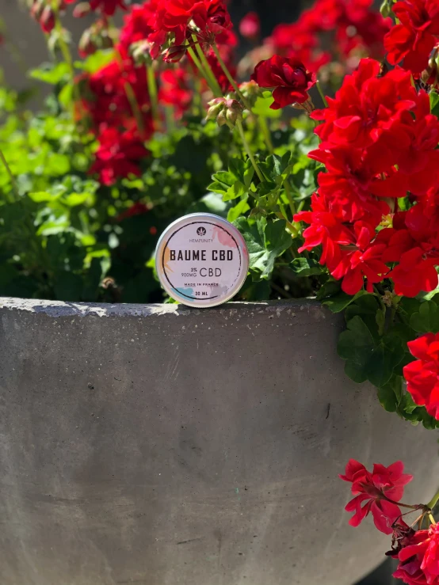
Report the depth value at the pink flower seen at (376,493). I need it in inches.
23.3
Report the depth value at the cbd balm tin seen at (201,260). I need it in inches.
23.8
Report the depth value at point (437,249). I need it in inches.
21.9
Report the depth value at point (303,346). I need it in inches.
23.7
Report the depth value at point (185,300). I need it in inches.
23.5
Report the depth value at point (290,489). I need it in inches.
24.8
